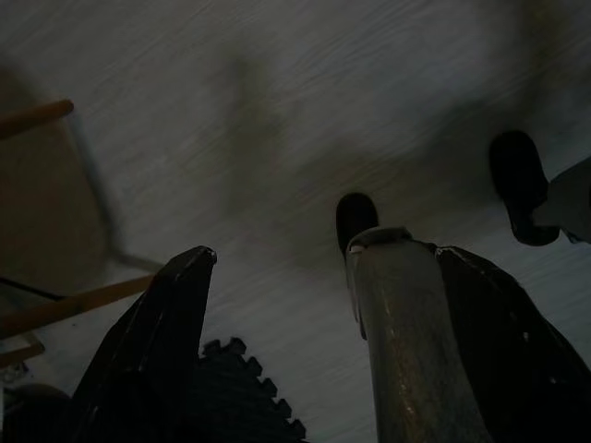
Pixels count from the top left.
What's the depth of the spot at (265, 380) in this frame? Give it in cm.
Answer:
72.5 centimeters
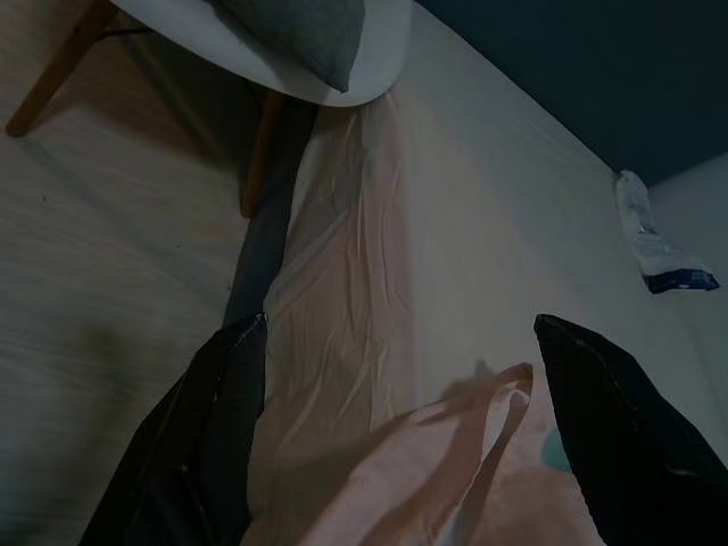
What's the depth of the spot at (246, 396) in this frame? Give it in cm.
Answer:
9.3 centimeters
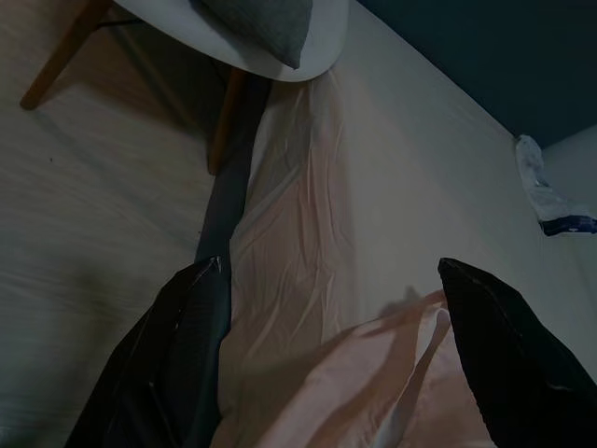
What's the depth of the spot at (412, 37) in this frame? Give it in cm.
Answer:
90.7 centimeters
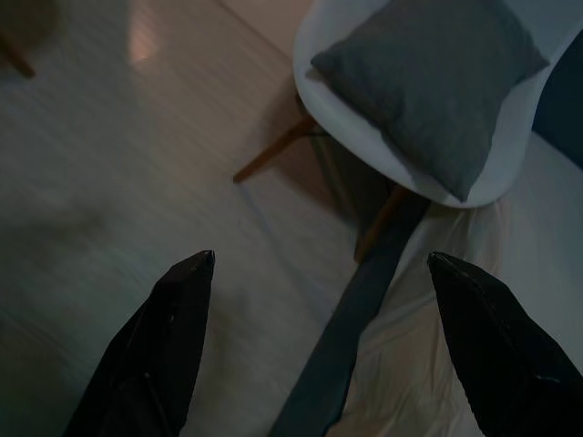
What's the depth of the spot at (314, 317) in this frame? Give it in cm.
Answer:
82.4 centimeters
